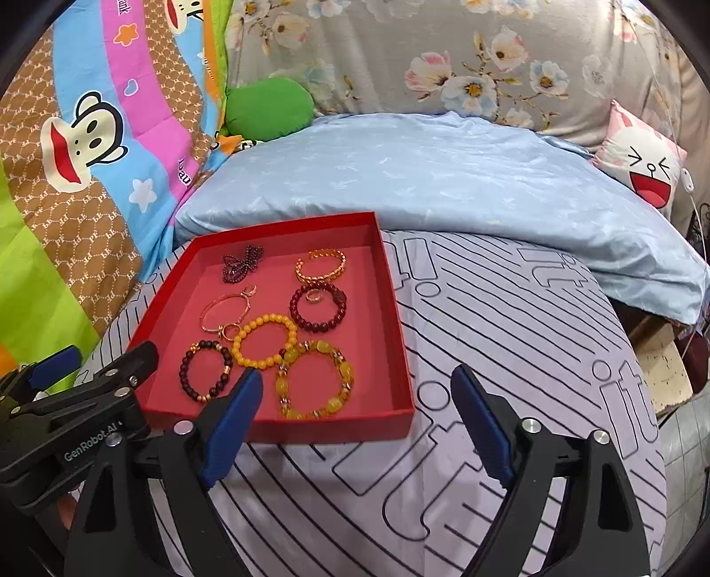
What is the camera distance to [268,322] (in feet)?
0.86

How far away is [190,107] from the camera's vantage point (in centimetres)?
43.9

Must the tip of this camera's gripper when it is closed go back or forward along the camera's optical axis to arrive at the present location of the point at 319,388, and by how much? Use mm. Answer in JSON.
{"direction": "forward", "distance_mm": 75}

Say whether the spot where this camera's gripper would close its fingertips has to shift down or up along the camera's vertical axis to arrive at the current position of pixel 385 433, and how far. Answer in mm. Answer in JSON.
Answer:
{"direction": "down", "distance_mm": 49}

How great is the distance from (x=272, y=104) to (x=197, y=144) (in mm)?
421

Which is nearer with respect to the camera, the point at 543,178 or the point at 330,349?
the point at 330,349

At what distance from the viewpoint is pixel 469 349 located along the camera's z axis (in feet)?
0.71

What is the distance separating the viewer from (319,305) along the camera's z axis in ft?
0.90

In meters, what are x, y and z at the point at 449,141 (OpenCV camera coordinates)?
(0.254, -0.427, 0.630)

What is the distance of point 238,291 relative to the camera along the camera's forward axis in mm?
299

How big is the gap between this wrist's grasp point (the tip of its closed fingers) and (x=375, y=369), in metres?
0.09

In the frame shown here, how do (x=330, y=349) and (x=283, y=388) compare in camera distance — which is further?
(x=330, y=349)

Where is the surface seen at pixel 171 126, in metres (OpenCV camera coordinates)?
(-0.395, -0.368, 0.402)

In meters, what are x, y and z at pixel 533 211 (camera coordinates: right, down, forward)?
(0.268, -0.132, 0.339)

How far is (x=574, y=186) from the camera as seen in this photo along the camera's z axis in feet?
1.43

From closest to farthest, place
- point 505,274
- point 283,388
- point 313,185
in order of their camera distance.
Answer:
point 283,388 → point 505,274 → point 313,185

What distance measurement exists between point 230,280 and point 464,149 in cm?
60.4

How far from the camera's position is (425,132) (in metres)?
0.71

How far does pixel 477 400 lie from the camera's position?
0.281ft

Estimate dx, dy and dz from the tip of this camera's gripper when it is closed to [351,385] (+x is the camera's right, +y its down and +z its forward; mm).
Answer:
(-5, 29, 72)

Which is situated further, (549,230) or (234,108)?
(234,108)

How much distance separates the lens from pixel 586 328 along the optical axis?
214 mm

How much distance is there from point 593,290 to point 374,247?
0.29 m

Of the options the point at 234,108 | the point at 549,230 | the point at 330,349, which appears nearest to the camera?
the point at 330,349

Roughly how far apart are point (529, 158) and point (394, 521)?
793 millimetres

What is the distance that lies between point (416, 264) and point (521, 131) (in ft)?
2.97

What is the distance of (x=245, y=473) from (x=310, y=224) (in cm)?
26.6
